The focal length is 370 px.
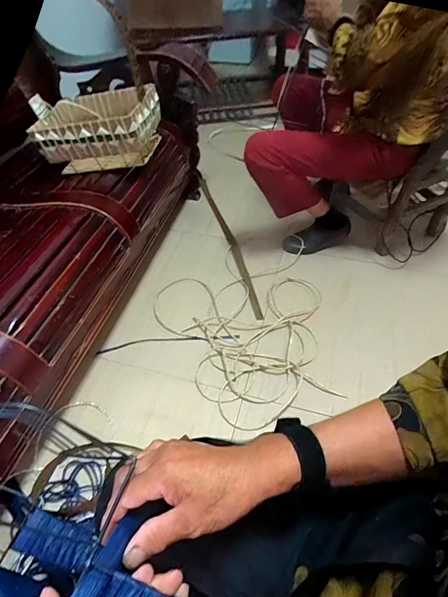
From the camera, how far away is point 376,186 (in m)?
1.211

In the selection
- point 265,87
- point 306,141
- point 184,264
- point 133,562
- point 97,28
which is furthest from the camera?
point 265,87

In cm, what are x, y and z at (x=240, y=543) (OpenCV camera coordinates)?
(1.8, 26.3, 39.2)

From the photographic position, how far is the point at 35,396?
2.466 feet

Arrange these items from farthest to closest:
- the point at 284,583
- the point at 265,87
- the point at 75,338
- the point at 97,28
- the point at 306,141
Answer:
the point at 265,87, the point at 97,28, the point at 306,141, the point at 75,338, the point at 284,583

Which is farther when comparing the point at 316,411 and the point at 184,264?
the point at 184,264

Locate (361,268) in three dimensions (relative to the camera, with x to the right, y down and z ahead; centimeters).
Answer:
(48.5, -10.5, 128.9)

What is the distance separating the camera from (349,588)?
12.36 inches

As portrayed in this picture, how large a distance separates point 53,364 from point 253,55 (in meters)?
2.442

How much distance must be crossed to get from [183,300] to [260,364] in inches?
14.19

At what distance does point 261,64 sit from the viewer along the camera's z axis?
2.432m

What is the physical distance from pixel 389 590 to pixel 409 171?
1.138 metres

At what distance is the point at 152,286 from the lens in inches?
50.49

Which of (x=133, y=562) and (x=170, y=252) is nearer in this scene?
(x=133, y=562)

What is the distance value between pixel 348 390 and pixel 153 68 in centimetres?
121.2

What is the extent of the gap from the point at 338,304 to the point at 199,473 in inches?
37.52

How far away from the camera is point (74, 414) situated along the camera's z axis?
0.915 m

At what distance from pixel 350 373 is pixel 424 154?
656 mm

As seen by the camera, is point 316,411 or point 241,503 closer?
point 241,503

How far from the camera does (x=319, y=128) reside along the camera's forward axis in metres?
1.316

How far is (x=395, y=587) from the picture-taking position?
262 mm

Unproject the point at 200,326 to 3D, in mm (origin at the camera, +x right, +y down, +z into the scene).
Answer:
(-73, 87, 1120)

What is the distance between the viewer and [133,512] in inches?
11.58
